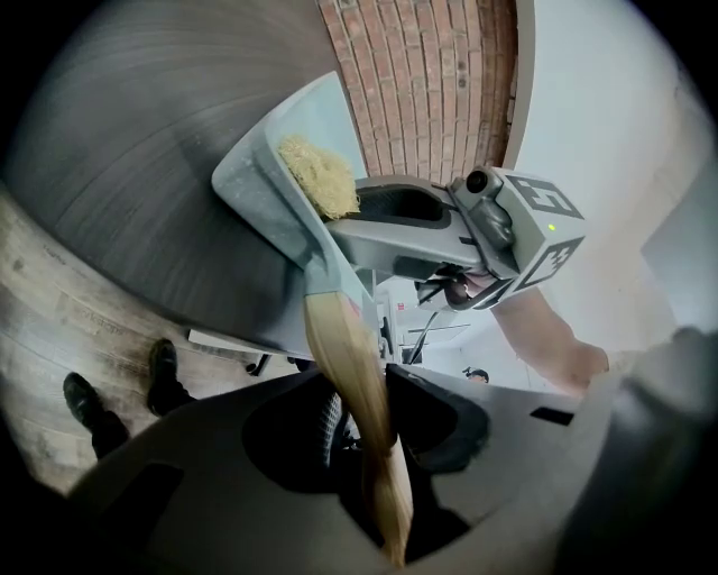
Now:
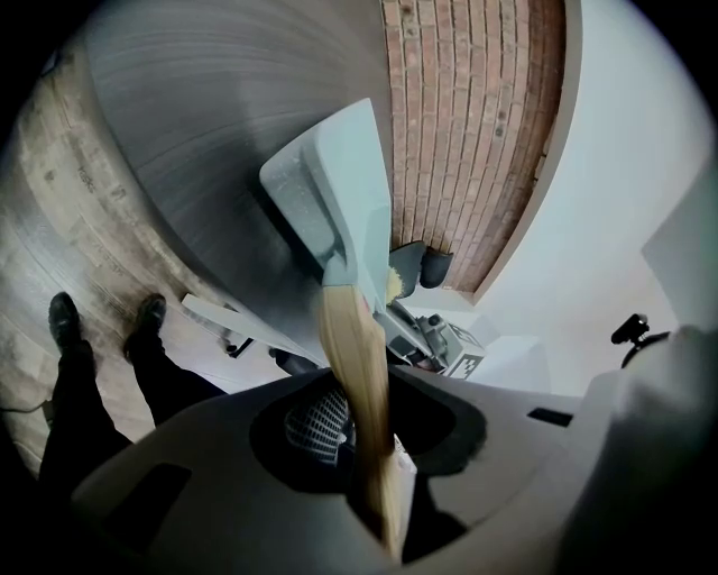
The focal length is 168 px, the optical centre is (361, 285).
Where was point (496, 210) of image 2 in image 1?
[476, 162]
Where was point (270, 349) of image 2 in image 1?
[288, 358]
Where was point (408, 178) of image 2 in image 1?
[380, 149]
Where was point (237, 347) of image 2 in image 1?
[256, 365]
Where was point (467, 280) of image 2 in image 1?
hidden
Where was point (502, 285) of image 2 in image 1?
hidden
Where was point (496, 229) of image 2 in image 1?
hidden
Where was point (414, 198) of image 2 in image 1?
[390, 168]
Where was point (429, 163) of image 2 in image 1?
[397, 129]
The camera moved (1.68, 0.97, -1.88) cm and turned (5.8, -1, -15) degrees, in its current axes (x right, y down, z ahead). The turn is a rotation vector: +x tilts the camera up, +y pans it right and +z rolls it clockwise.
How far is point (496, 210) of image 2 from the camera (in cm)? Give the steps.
Same point in image 1: (476, 162)
Lens distortion: too large to triangulate
Estimated depth: about 68.0 cm
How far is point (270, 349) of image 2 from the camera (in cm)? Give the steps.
Same point in image 1: (288, 358)
Lens distortion: too large to triangulate
Estimated depth: about 112.5 cm
